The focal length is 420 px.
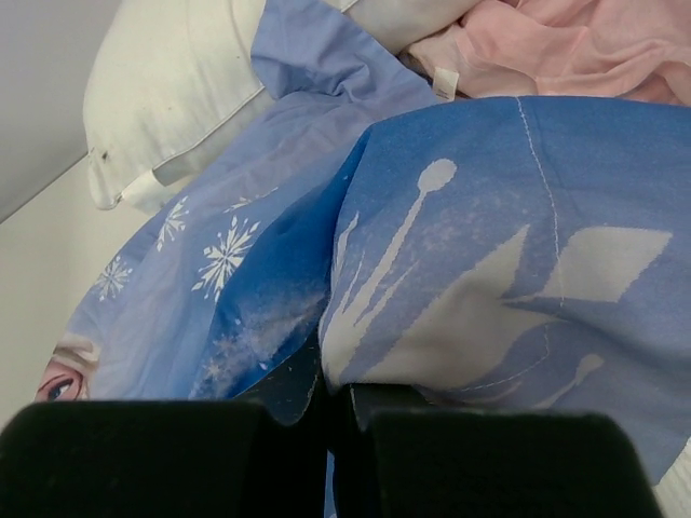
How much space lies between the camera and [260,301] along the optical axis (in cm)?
13.6

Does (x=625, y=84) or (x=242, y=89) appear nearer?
(x=625, y=84)

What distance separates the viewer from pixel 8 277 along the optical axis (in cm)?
77.6

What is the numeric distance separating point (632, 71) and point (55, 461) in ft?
1.22

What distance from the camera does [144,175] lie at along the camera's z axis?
0.44 m

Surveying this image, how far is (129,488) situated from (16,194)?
3.433 feet

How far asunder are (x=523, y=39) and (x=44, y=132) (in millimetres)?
778

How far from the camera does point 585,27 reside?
12.77 inches

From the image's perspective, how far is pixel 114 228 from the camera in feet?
2.10

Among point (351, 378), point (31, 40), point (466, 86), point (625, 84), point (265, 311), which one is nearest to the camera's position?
point (351, 378)

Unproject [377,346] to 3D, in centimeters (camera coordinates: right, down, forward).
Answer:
(0.7, 1.9, 9.3)

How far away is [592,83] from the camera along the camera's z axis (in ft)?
1.01

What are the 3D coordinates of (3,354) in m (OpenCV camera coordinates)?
(-0.576, 0.155, 0.705)

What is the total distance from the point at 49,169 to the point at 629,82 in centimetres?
92.7

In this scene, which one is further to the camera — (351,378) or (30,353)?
(30,353)

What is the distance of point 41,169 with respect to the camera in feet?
2.63

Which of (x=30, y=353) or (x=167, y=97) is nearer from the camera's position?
(x=167, y=97)

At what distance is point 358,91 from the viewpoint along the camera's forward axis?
0.34m

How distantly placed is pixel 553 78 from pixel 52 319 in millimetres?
741

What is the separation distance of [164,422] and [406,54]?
0.41 m

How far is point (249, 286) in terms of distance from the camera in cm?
13.9

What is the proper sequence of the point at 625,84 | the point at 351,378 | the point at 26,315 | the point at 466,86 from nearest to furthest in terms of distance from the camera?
the point at 351,378, the point at 625,84, the point at 466,86, the point at 26,315

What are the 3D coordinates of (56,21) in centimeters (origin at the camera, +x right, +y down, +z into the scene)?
(-39.7, -33.2, 57.5)
